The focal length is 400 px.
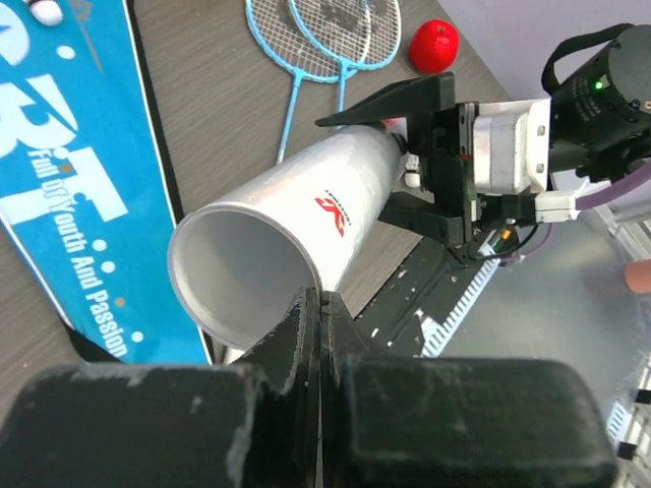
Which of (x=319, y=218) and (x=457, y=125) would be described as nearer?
(x=319, y=218)

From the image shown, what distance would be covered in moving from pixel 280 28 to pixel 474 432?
2.064ft

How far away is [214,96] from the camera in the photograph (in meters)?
0.508

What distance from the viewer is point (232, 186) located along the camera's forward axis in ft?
1.616

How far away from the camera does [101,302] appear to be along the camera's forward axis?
1.274 feet

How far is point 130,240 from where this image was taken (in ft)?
1.360

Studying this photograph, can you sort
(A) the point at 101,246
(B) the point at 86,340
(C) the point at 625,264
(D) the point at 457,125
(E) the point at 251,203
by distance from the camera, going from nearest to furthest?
(E) the point at 251,203
(D) the point at 457,125
(B) the point at 86,340
(A) the point at 101,246
(C) the point at 625,264

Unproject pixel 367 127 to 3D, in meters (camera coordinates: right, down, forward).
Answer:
(0.031, -0.089, 0.300)

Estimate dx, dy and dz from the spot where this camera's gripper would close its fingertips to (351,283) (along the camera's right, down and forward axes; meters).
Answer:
(0.037, 0.031, 0.384)

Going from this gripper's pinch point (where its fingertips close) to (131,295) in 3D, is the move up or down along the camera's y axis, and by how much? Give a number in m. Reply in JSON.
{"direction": "down", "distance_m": 0.032}

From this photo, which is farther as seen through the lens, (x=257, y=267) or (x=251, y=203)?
(x=257, y=267)

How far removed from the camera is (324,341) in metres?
0.093

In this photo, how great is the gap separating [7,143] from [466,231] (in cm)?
43.3

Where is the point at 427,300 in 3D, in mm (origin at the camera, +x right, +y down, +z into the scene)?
(146, 78, 576)

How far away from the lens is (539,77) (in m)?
0.731

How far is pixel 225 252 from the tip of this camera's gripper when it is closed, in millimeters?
55

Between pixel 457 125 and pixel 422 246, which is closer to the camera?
pixel 457 125

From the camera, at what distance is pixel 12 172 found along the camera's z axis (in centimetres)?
38.2

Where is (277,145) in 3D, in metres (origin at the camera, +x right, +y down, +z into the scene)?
(-0.065, -0.133, 0.530)

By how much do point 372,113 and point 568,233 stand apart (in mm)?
623

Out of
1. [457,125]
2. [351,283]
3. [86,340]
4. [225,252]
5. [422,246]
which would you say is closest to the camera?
[225,252]

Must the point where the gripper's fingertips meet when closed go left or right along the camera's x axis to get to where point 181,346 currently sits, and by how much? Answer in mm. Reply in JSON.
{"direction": "left", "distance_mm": 145}

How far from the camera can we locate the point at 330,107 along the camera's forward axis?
57.8cm

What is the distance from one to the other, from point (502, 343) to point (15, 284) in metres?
0.635

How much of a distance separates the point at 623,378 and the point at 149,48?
36.77 inches

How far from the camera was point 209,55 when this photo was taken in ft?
1.695

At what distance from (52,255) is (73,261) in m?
0.019
